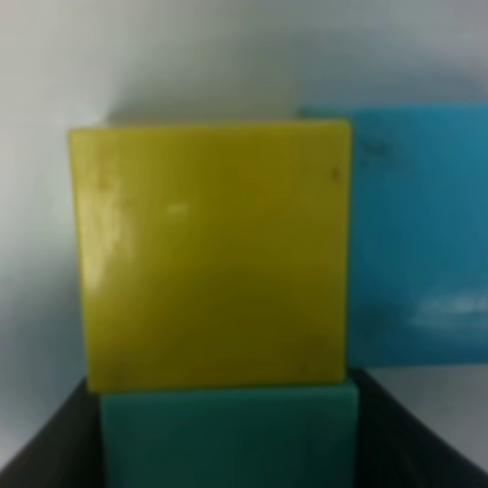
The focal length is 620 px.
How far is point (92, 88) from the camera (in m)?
0.12
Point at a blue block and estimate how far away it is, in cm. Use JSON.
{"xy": [433, 234], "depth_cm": 9.4}
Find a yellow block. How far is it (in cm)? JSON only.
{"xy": [214, 255], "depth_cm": 9.3}
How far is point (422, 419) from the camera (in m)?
0.11
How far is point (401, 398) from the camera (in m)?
0.14
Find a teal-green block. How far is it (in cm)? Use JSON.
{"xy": [227, 438], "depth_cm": 10.1}
